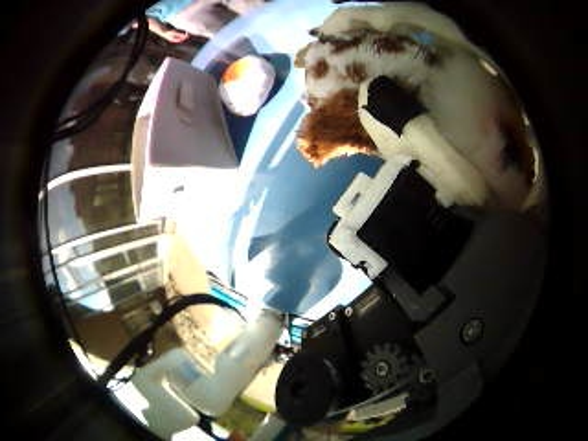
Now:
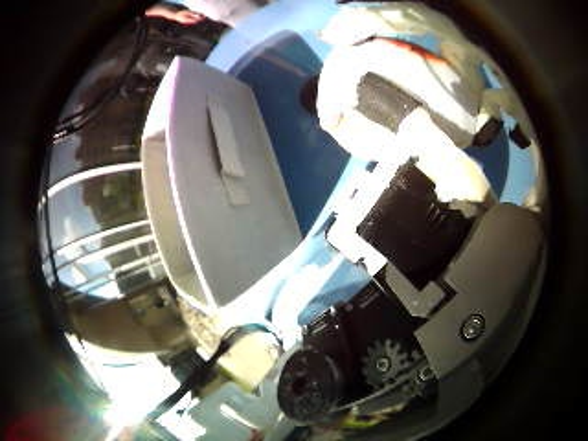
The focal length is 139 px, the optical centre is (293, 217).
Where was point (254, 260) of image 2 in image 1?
[187, 152]
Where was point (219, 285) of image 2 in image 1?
[157, 150]
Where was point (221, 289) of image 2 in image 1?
[157, 153]
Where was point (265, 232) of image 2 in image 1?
[201, 143]
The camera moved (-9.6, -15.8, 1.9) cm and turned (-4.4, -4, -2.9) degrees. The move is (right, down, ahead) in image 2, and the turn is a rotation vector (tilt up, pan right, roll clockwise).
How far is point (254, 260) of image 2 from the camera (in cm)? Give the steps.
Same point in image 1: (187, 152)
Lens distortion: too large to triangulate
Estimated depth ≈ 14.1 cm
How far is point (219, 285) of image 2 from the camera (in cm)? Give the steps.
Same point in image 1: (157, 150)
Lens distortion: too large to triangulate
Estimated depth ≈ 10.1 cm
